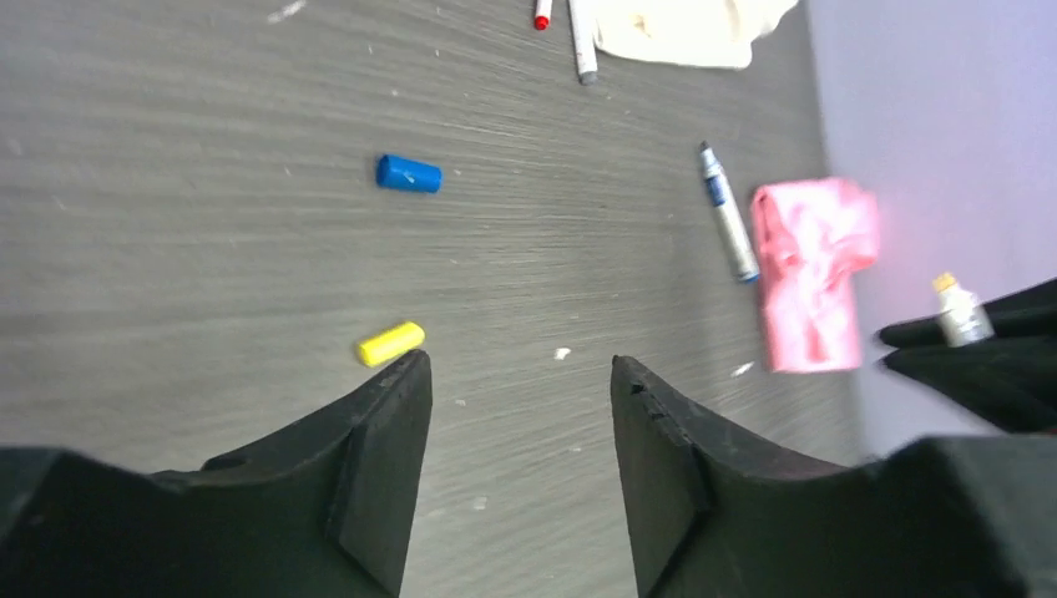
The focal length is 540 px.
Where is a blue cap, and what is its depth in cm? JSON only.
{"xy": [405, 175], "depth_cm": 27.3}
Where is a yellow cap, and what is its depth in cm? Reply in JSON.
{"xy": [945, 280], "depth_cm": 25.0}
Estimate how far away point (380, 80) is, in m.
0.285
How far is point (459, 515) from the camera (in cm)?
28.8
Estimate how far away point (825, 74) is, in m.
0.719
